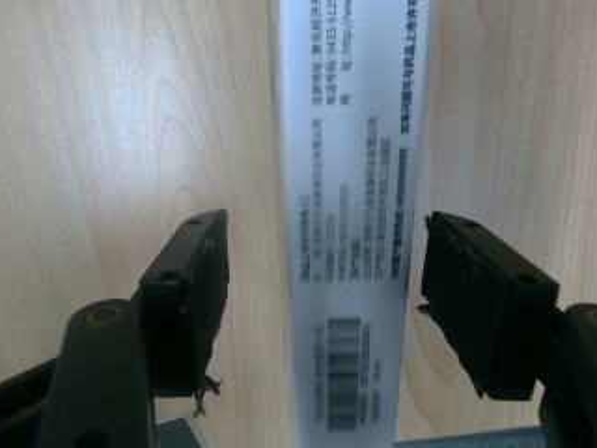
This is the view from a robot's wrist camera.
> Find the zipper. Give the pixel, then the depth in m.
can't see any zipper
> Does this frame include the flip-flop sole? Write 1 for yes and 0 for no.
0
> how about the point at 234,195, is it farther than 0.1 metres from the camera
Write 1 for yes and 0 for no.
1
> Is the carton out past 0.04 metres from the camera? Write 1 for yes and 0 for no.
1
